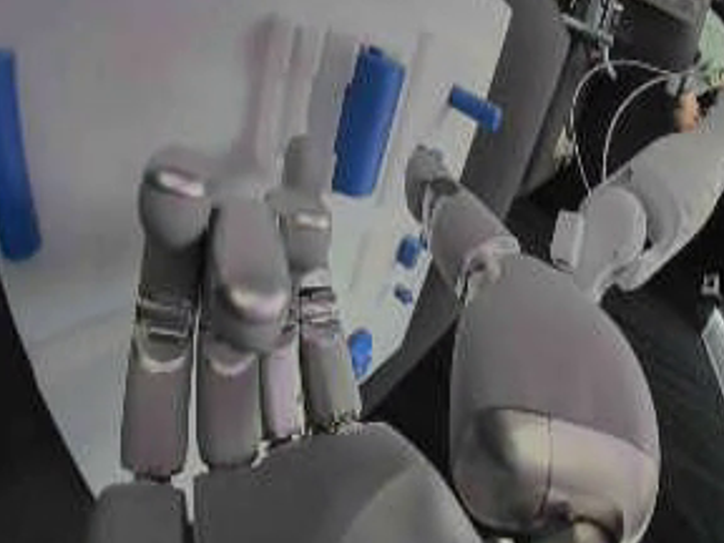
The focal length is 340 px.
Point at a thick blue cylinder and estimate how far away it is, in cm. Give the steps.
Pixel: (370, 106)
Edges: (340, 116), (391, 129)
Span in the image = √((391 - 340)² + (129 - 116)²) = 53 px
Real span ≈ 2.6 cm
Distance from the camera = focal length · real span / span in the image = 340 · 2.6 / 53 = 16.7 cm
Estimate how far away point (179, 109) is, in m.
0.11
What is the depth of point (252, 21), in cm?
12.1
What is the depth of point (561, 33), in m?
0.48
